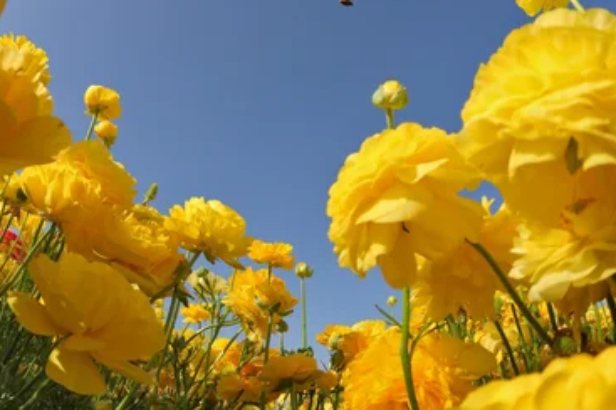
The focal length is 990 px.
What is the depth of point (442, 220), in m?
0.521
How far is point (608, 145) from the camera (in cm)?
41.3
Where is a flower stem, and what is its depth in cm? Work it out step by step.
Position in the image: (514, 294)
Edge pixels: (465, 239), (553, 348)
Apparent size = √((553 − 465)² + (348 − 239)²) = 140 px
Real size ≈ 7.2 cm
Distance from the camera = focal length × real size / apparent size = 990 × 7.2 / 140 = 50.9 cm
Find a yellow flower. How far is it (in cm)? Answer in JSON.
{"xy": [574, 101], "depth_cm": 41.9}
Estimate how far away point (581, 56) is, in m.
0.432
